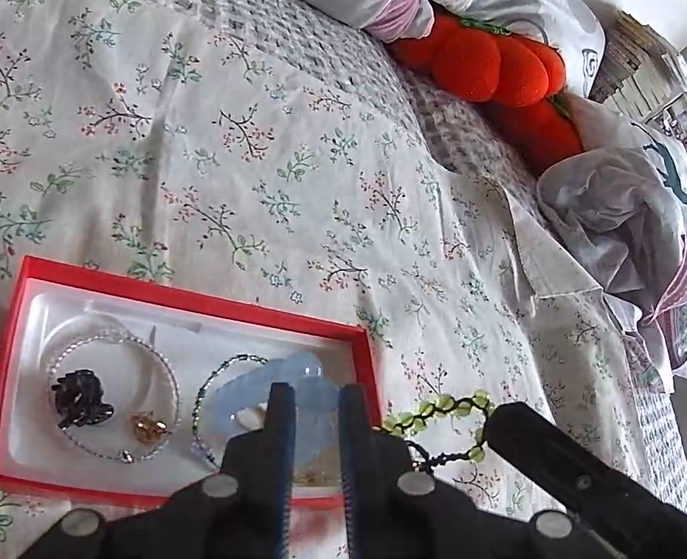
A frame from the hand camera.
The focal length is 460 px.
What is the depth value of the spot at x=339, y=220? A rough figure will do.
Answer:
Approximately 408 millimetres.
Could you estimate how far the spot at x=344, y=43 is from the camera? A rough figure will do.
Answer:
Approximately 586 millimetres.
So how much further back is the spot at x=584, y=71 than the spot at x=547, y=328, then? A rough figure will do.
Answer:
Approximately 335 millimetres.
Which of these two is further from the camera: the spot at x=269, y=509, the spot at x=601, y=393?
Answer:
The spot at x=601, y=393.
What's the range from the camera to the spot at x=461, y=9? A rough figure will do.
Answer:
Approximately 716 millimetres.
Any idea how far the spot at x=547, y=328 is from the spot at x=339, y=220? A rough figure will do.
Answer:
Approximately 308 millimetres.
